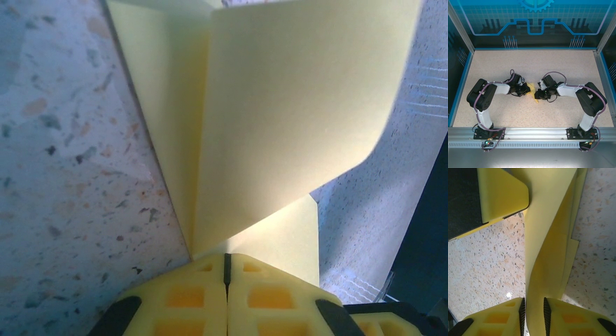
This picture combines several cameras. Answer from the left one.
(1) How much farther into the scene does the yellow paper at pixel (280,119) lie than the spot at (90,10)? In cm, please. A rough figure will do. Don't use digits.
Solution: Four centimetres.
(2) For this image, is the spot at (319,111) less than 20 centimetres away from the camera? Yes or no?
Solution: Yes.
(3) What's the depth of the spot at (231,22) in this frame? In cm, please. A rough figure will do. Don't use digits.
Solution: Six centimetres.
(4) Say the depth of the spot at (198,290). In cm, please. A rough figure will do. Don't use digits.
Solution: Seven centimetres.
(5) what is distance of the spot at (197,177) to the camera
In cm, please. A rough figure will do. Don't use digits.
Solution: Seven centimetres.
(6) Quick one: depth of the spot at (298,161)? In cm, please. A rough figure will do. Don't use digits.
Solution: Ten centimetres.
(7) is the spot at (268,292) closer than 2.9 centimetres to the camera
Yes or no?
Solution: No.
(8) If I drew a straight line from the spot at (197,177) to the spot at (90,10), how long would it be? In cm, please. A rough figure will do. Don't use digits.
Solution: Four centimetres.
